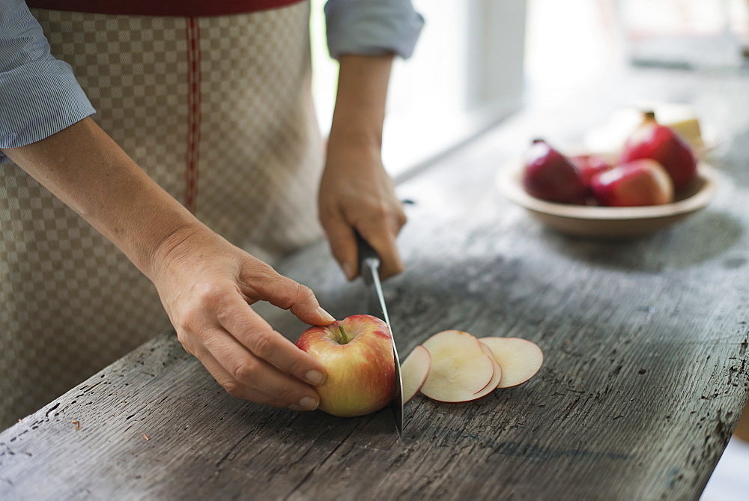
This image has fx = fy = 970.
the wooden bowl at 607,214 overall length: 207 mm
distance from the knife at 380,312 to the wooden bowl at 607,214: 288 mm
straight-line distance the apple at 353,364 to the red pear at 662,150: 493 mm
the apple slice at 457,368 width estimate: 58 mm
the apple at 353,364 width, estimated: 74 mm
